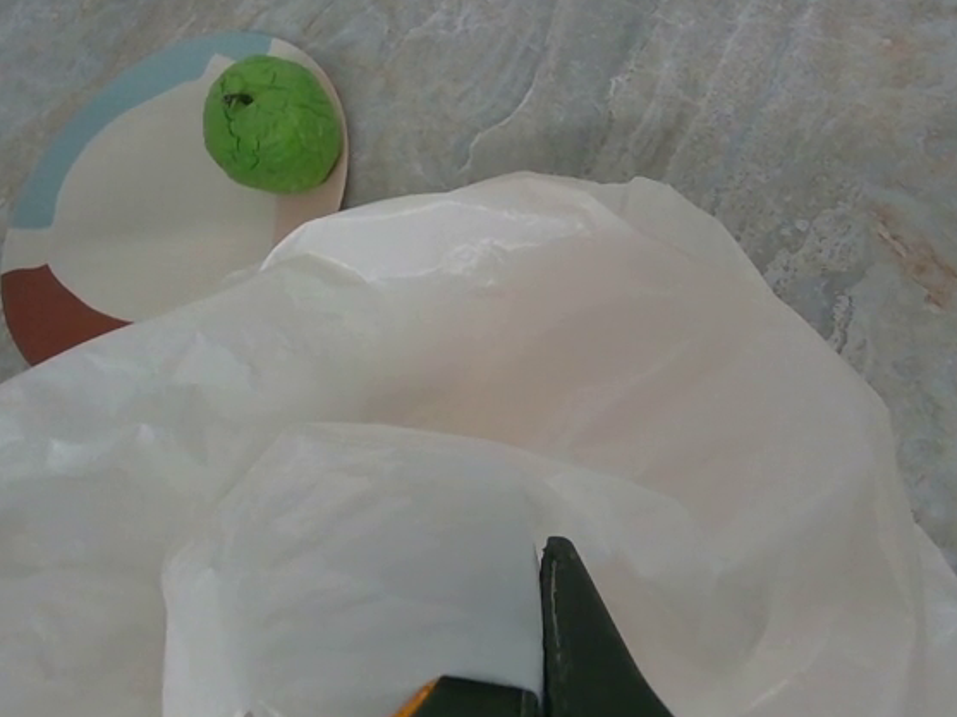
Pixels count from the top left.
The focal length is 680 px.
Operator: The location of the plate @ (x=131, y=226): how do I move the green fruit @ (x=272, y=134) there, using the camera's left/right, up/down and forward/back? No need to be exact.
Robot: left: 122 mm / down: 33 mm / forward: 84 mm
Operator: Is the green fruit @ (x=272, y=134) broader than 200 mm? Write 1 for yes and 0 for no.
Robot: 0
